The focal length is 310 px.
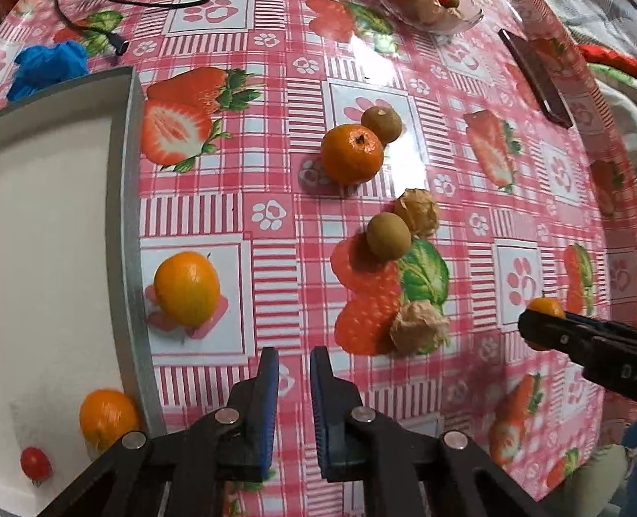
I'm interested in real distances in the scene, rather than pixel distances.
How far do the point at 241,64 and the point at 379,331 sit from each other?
0.689ft

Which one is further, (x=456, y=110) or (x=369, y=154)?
(x=456, y=110)

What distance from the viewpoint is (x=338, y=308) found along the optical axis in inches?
6.98

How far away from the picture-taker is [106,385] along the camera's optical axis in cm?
13.4

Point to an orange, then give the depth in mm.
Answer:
(187, 289), 131 mm

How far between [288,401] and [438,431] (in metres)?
0.115

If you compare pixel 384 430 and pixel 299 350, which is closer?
pixel 384 430

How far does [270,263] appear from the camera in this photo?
0.563ft

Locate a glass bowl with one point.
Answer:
[468, 22]

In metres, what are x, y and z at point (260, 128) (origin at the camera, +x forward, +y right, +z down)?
(0.183, -0.036, -0.085)

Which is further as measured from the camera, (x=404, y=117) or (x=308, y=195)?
(x=404, y=117)

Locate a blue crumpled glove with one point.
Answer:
(47, 66)

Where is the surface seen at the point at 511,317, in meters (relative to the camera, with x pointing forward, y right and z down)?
(0.210, 0.159, 0.044)

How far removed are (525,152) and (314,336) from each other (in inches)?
11.05

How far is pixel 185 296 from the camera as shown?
0.131 m

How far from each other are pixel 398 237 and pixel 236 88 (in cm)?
14.7

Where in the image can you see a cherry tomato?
(34, 464)

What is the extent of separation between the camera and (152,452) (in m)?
0.056

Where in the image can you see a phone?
(536, 76)

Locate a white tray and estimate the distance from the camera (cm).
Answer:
[135,219], 14.7 cm

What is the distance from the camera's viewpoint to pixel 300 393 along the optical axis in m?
0.164

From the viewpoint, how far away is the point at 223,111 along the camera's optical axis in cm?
18.0

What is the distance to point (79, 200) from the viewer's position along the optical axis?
145 millimetres
